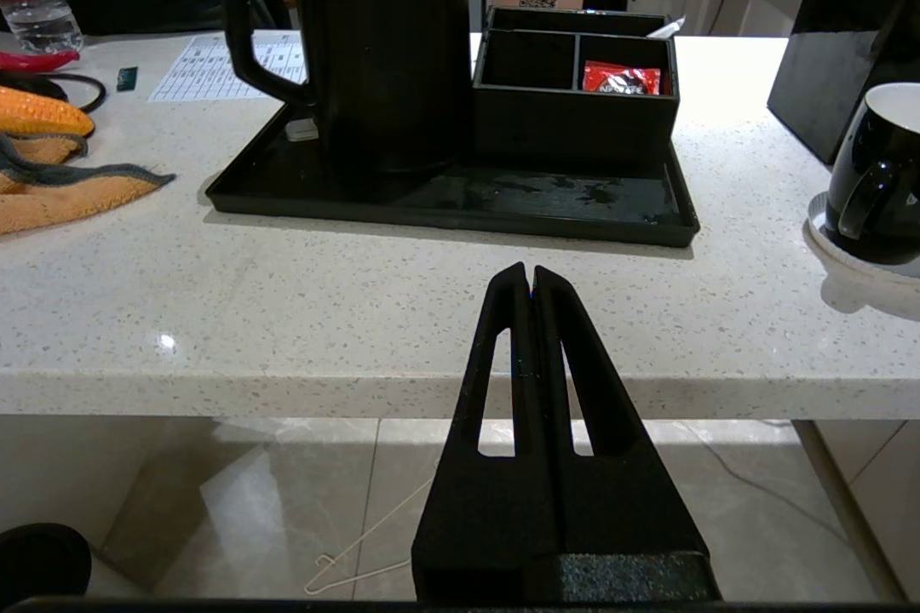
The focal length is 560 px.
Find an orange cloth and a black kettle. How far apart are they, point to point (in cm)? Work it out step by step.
Orange cloth: at (28, 194), depth ≈ 42.4 cm
Black kettle: at (384, 92), depth ≈ 41.8 cm
Offset across the image ≈ 28.8 cm
Depth offset = 42.4 - 41.8 = 0.6 cm
Straight-line distance = √(offset across the image² + depth offset²) = √(28.8² + 0.6²) = 28.8 cm
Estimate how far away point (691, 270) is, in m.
0.377
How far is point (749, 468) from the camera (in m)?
1.215
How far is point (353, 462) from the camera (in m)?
1.226
